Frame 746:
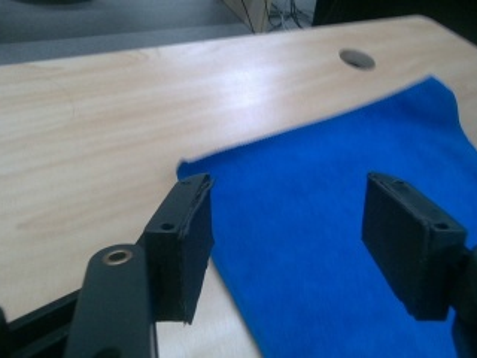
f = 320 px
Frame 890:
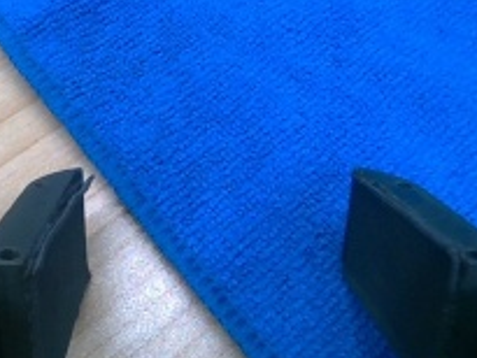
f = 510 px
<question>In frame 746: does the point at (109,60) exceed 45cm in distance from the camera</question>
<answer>no</answer>
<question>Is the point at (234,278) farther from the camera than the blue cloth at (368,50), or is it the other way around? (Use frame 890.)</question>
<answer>blue cloth at (368,50)</answer>
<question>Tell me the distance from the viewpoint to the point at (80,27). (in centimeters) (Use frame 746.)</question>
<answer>143.7</answer>
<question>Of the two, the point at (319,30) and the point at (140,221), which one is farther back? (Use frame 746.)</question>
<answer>point at (319,30)</answer>
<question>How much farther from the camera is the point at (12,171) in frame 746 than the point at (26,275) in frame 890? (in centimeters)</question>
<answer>17.0</answer>
